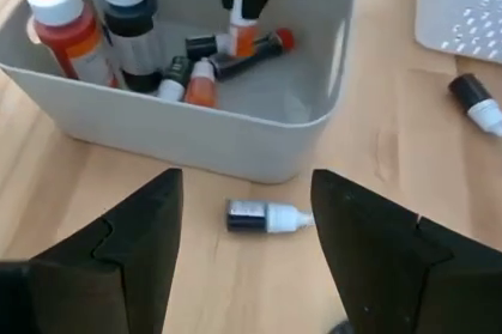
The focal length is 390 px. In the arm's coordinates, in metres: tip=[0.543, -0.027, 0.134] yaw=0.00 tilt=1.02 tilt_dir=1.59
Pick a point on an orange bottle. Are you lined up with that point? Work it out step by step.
Orange bottle: at (201, 89)
Going straight down, the gripper lands at: (241, 303)
Offset right in the picture ≈ -0.022 m
Offset up in the picture ≈ 0.131 m
Picture right, in the arm's axes = (cos(yaw), sin(yaw)) = (cos(0.00), sin(0.00)) = (1.000, 0.000)
Picture up, in the arm's axes = (-sin(yaw), cos(yaw)) = (0.000, 1.000)
Move = offset right · picture right + offset up · picture up = -0.022 · (1.000, 0.000) + 0.131 · (0.000, 1.000) = (-0.022, 0.131) m
Target = tip + move = (0.543, -0.027) + (-0.022, 0.131) = (0.521, 0.104) m
Distance to move = √((-0.022)² + 0.131²) = 0.133 m
Lined up (within 0.02 m)? 0.133 ≥ 0.02, so no
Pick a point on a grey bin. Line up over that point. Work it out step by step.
Grey bin: at (249, 140)
Going straight down, the gripper lands at: (241, 303)
Offset right in the picture ≈ 0.005 m
Offset up in the picture ≈ 0.061 m
Picture right, in the arm's axes = (cos(yaw), sin(yaw)) = (cos(0.00), sin(0.00)) = (1.000, 0.000)
Picture up, in the arm's axes = (-sin(yaw), cos(yaw)) = (0.000, 1.000)
Move = offset right · picture right + offset up · picture up = 0.005 · (1.000, 0.000) + 0.061 · (0.000, 1.000) = (0.005, 0.061) m
Target = tip + move = (0.543, -0.027) + (0.005, 0.061) = (0.548, 0.034) m
Distance to move = √(0.005² + 0.061²) = 0.061 m
Lined up before the move (within 0.02 m)? 0.061 ≥ 0.02, so no
